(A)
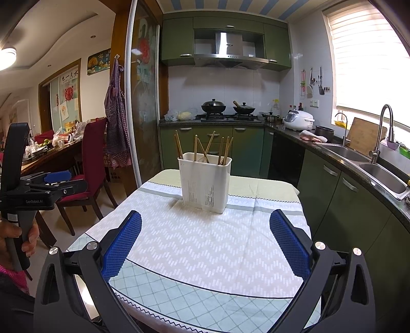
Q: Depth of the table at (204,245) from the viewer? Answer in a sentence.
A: I'd estimate 345 mm.
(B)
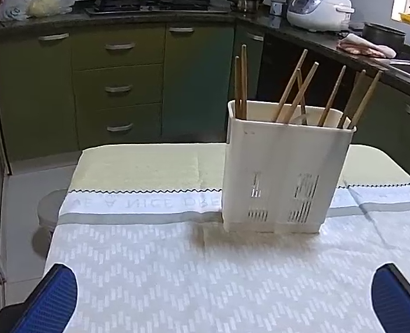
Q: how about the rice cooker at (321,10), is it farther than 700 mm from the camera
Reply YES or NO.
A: YES
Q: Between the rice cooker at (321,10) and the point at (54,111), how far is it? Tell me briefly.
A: Looks like 1394 mm.
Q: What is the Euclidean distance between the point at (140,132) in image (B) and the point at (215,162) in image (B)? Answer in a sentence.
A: I'd say 1437 mm.
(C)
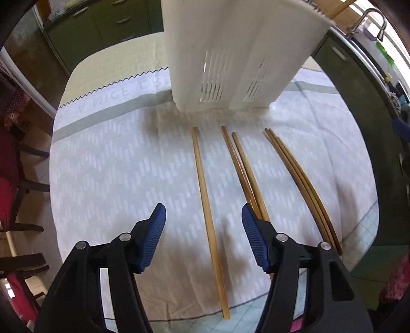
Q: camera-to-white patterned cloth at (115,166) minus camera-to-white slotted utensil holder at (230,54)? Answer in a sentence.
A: The white patterned cloth at (115,166) is farther by 60 mm.
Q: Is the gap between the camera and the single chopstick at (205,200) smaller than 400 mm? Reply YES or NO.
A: YES
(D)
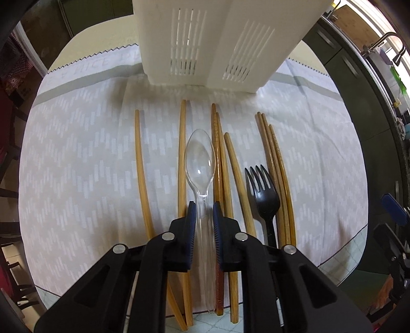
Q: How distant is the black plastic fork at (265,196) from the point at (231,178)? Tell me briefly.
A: approx 38 mm
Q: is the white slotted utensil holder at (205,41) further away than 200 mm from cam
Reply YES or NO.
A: NO
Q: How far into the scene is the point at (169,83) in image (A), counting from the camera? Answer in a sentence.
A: It's about 2079 mm away.
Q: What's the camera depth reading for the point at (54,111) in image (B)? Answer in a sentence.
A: Its depth is about 1701 mm.
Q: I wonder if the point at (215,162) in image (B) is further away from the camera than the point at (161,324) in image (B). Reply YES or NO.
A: YES
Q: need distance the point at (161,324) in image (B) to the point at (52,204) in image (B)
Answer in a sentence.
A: My estimate is 1139 mm.
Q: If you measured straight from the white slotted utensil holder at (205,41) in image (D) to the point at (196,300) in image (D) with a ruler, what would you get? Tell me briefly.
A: ~237 mm
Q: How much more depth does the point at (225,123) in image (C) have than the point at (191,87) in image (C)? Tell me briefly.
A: Something like 45 mm.
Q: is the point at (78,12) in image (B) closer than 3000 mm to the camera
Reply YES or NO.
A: YES
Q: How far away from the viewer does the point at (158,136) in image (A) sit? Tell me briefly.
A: Depth: 1876 mm.
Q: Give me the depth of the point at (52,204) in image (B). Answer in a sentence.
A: It's 1323 mm away.
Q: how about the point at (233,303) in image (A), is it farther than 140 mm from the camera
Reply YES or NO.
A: YES
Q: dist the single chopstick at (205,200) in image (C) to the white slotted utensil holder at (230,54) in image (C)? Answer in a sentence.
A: It's about 143 mm.
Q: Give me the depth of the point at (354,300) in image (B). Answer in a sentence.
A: I'd estimate 364 mm.
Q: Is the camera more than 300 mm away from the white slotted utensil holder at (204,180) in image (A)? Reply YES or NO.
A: YES
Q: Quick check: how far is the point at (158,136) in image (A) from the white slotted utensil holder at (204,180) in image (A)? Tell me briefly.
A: Roughly 1618 mm in a straight line.
